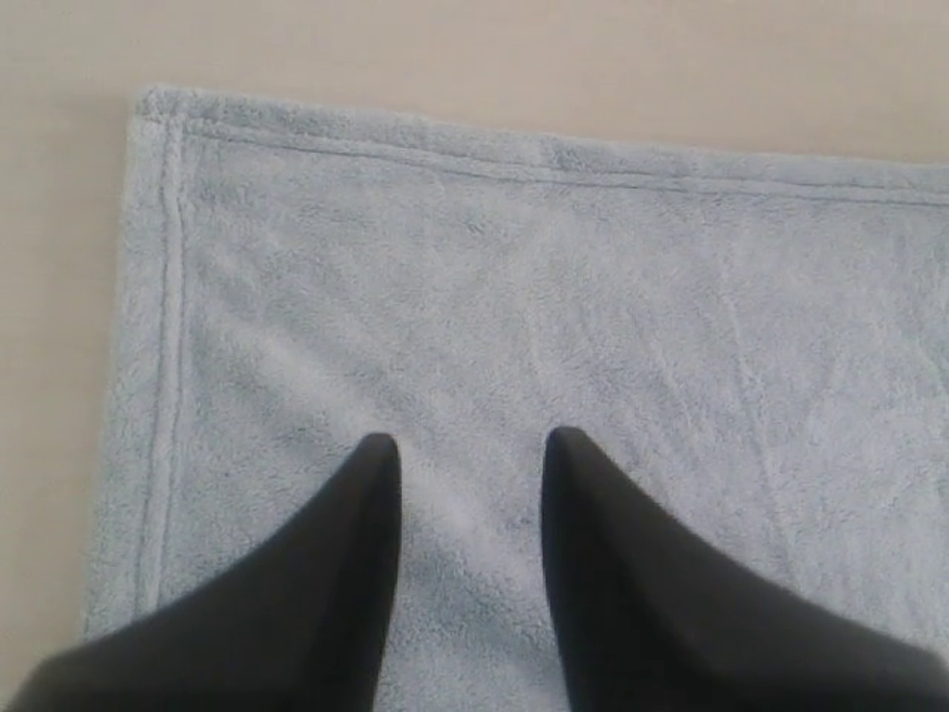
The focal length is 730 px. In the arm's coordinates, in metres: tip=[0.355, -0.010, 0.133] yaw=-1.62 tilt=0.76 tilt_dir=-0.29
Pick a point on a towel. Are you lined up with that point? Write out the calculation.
Towel: at (595, 297)
Going straight down, the gripper lands at: (381, 566)
Error right in the image ≈ 0.087 m
Error up in the image ≈ 0.111 m
Image right, in the arm's axes = (cos(yaw), sin(yaw)) = (cos(-1.62), sin(-1.62)) = (-0.049, -0.999)
Image up, in the arm's axes = (-sin(yaw), cos(yaw)) = (0.999, -0.049)
Move = error right × image right + error up × image up = 0.087 × (-0.049, -0.999) + 0.111 × (0.999, -0.049) = (0.107, -0.092) m
New position = tip + move = (0.355, -0.010) + (0.107, -0.092) = (0.462, -0.102) m
Length of the move = √(0.107² + (-0.092)²) = 0.141 m
Lined up (within 0.02 m)? 0.141 ≥ 0.02, so no
